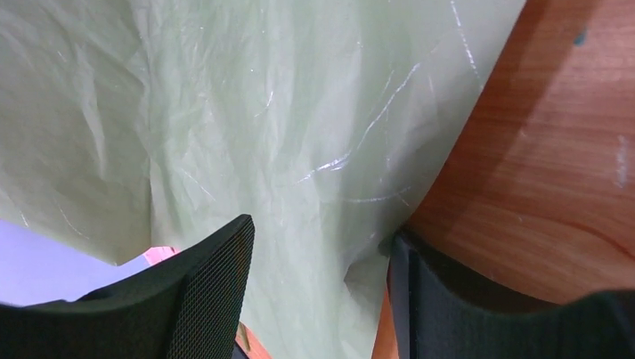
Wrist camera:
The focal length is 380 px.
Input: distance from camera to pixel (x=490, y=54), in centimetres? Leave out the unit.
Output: 9.6
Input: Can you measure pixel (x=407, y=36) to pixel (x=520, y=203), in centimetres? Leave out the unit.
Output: 5.7
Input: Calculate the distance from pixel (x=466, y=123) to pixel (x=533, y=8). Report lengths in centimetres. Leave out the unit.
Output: 3.4
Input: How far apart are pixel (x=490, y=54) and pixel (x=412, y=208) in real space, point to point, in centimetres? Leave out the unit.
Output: 6.0
